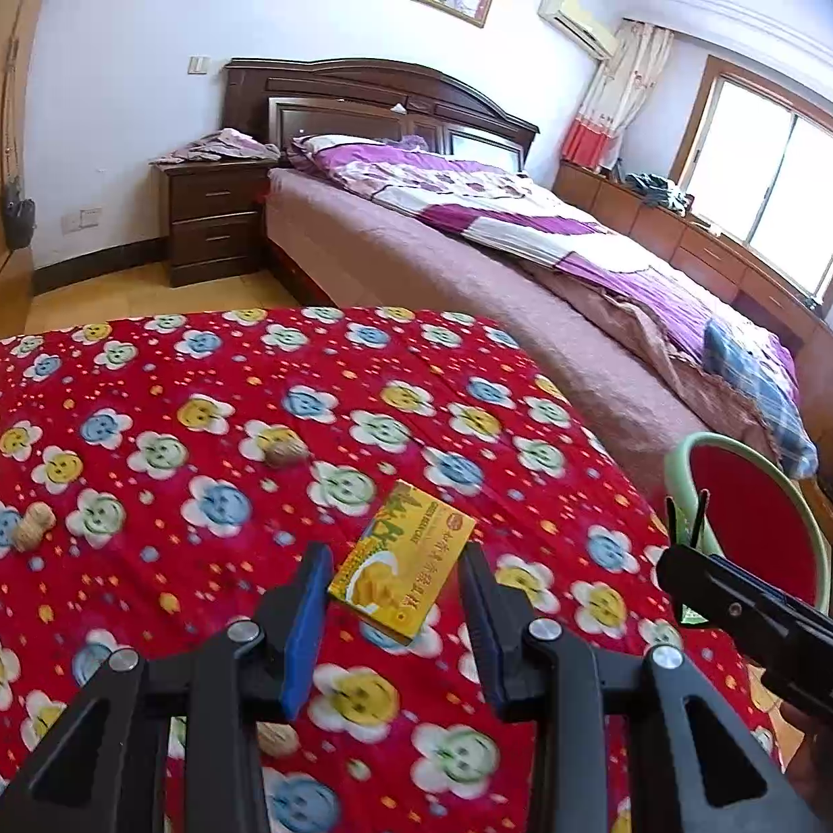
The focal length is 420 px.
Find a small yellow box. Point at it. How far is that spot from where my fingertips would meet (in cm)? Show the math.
Where the fingertips would meet: pixel (398, 554), depth ≈ 13.1 cm
Small yellow box: pixel (399, 572), depth ≈ 10.8 cm
Forward = object depth - fingertip depth = 10.8 - 13.1 = -2.3 cm
Right of the fingertips ≈ 0.0 cm
Down from the fingertips ≈ -0.1 cm
Straight-line distance = sqrt(forward^2 + right^2 + down^2) = sqrt((-2.3)^2 + 0.0^2 + (-0.1)^2) = 2.3 cm
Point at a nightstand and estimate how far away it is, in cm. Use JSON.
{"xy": [212, 222], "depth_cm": 134.6}
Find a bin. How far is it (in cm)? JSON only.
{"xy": [749, 512], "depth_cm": 34.7}
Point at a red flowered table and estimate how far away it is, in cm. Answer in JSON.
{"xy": [135, 379], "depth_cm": 26.3}
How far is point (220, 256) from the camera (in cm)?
146.7
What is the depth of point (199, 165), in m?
1.153
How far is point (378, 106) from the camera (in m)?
1.594
